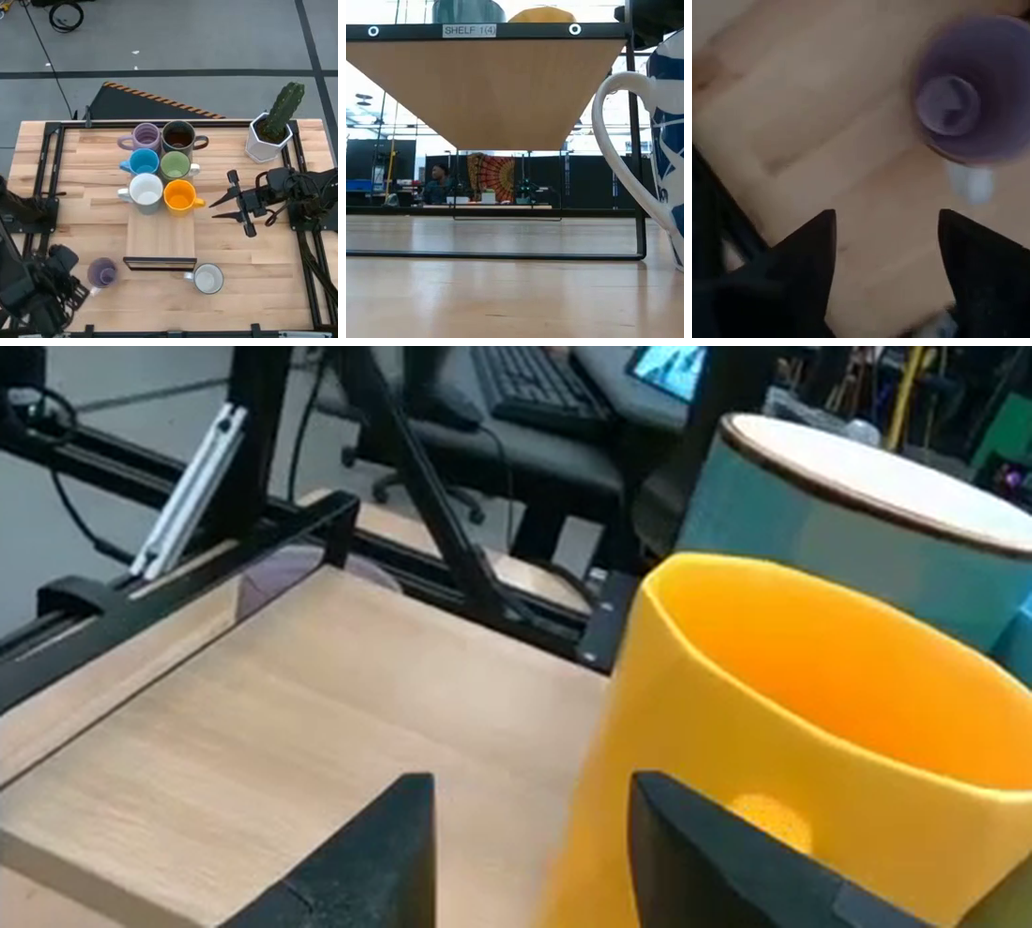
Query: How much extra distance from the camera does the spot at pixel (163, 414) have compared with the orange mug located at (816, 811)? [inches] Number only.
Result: 118.8
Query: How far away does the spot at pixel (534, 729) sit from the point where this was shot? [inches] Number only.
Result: 11.9
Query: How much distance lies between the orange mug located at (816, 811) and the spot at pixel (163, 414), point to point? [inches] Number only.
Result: 134.9
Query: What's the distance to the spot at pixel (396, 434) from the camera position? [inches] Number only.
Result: 25.2
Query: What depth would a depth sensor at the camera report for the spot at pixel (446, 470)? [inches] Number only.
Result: 37.3
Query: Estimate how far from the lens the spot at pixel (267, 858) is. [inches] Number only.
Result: 8.3
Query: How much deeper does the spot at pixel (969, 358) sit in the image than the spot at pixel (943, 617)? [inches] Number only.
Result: 175.6
